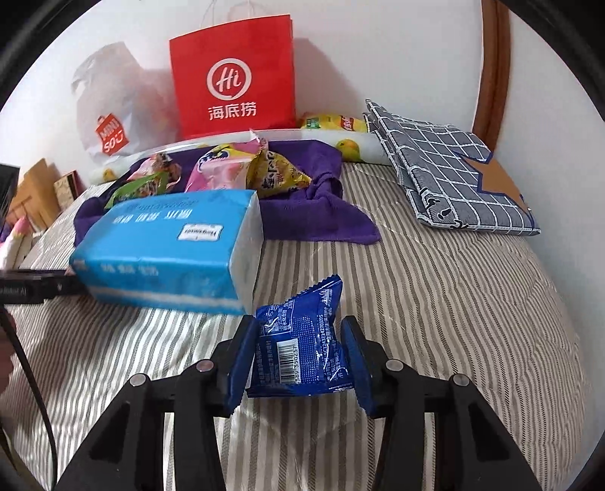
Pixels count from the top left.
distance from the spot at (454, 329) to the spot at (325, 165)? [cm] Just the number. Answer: 21.9
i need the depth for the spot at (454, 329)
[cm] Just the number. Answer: 14.5
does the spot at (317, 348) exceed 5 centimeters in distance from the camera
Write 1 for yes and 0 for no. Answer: 1
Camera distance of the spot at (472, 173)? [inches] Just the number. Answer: 11.2
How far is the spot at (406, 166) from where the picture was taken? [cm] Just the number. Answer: 25.4
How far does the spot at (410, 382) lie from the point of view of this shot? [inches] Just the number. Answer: 2.6
